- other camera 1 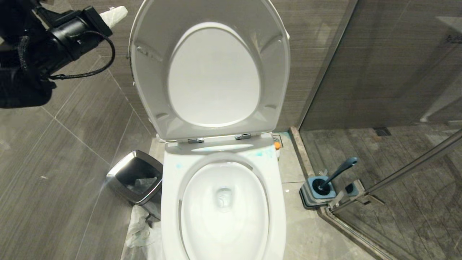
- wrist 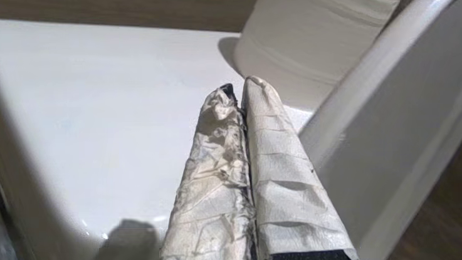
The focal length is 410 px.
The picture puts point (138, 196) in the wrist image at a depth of 21.0cm.
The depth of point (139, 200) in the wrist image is 20.9cm.
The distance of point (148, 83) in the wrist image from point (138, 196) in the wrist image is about 10.0cm.
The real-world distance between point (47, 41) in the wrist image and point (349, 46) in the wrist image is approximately 21.6cm.
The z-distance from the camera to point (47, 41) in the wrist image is 27.6cm.
